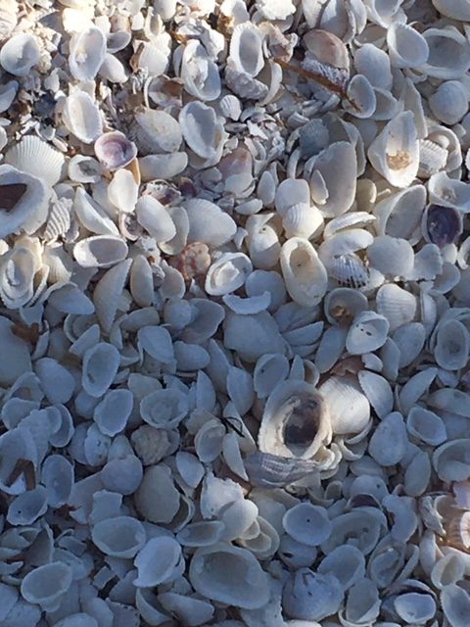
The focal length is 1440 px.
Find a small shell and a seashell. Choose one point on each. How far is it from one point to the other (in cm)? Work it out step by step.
Small shell: at (303, 271), depth ~ 61.2 cm
Seashell: at (294, 421), depth ~ 58.9 cm
Offset in the image plane ~ 6.2 cm
Depth offset = 61.2 - 58.9 = 2.3 cm
Straight-line distance = sqrt(offset in the image plane**2 + depth offset**2) = sqrt(6.2**2 + 2.3**2) = 6.6 cm
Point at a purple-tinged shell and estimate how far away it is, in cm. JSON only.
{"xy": [115, 150], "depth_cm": 60.3}
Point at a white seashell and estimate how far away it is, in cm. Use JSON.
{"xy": [229, 576], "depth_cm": 57.2}
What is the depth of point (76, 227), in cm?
59.3
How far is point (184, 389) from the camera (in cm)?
59.3
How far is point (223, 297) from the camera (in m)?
0.602
